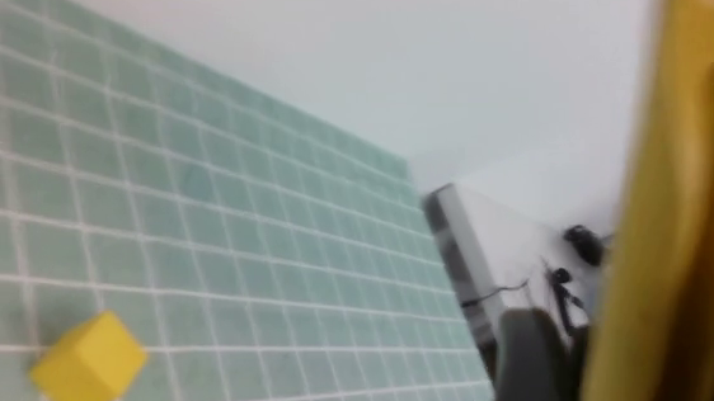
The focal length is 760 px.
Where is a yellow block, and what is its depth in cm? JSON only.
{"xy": [92, 366], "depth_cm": 39.9}
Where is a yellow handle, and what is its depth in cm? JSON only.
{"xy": [695, 226], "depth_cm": 12.5}
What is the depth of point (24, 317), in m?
0.421
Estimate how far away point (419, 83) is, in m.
0.859
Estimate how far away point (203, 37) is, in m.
0.687
